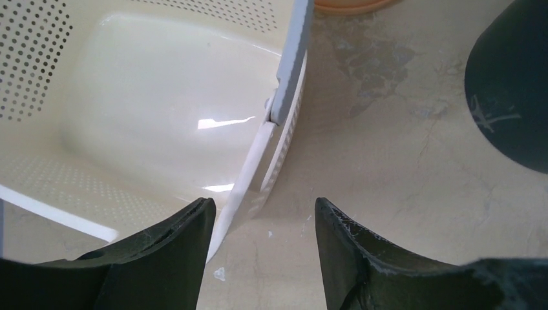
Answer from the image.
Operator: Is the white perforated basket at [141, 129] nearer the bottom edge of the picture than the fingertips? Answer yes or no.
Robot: no
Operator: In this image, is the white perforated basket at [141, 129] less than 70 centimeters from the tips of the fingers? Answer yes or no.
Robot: yes
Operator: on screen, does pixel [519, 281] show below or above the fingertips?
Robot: below
